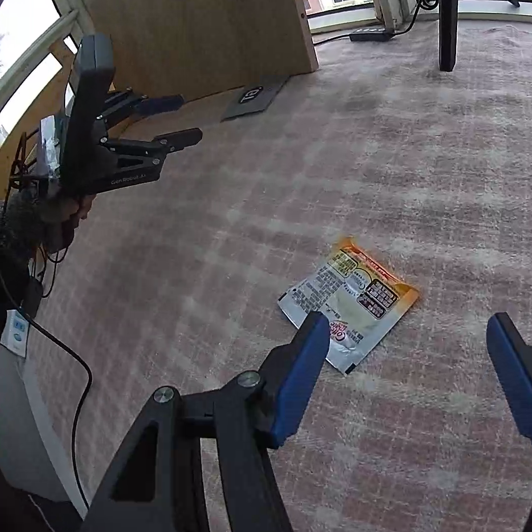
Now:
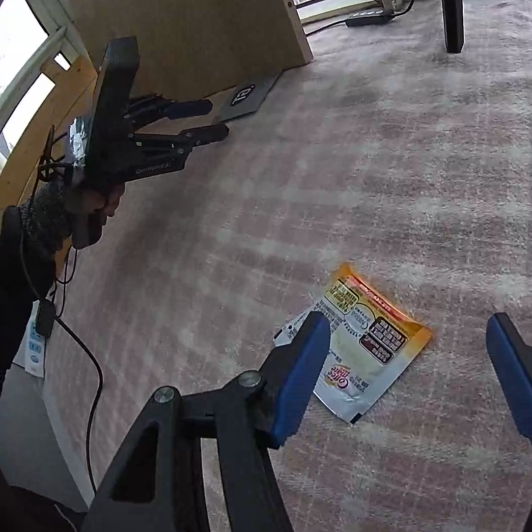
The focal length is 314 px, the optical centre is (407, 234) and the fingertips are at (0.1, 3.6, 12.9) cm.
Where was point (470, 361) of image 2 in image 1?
[452, 317]
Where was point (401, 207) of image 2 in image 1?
[395, 194]
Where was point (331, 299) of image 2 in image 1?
[333, 265]
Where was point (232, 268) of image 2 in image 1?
[240, 242]
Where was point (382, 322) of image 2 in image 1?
[377, 283]
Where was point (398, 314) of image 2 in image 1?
[391, 277]
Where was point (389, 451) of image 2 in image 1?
[380, 397]
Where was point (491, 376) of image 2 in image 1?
[470, 330]
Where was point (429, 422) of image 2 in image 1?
[416, 370]
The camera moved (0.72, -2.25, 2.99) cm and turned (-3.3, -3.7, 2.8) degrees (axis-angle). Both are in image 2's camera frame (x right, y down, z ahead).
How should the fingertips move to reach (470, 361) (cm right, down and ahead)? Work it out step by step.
In image 1: (452, 317)
Lens distortion: too large to triangulate
Estimated depth ≈ 12.4 cm
Right of the camera ≈ 2.7 cm
Down from the camera ≈ 5.4 cm
Offset = (right, down, depth) − fingertips = (2.7, 5.4, 12.4) − (0.1, 3.6, 12.9) = (2.6, 1.8, -0.5) cm
Between the fingers? maybe
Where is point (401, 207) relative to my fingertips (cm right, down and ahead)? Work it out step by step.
In image 1: (395, 194)
Lens distortion: small
Without the rotation = (395, 194) rotated by (3.3, 3.7, -2.8) degrees = (413, 176)
Disparity in y = 176 − 207 = -31 px
Pixels from centre = 176 − 234 = -58 px
Depth = (focal length × move down − pixels from centre × move ahead) ÷ disparity = (314 × (-2.25) − (-58) × 2.99) ÷ (-31) = (-706.5 − (-173.42)) ÷ (-31) = -533.08 ÷ (-31) = 17.2 cm
Right of the camera = (x − centre x) × depth ÷ focal length = (401 − 407) × 17.2 ÷ 314 = -0.3 cm
Down from the camera = (y − centre y) × depth ÷ focal length = (207 − 234) × 17.2 ÷ 314 = -1.5 cm
Offset = (right, down, depth) − fingertips = (-0.3, -1.5, 17.2) − (0.1, 3.6, 12.9) = (-0.4, -5.1, 4.3) cm
Between the fingers? no
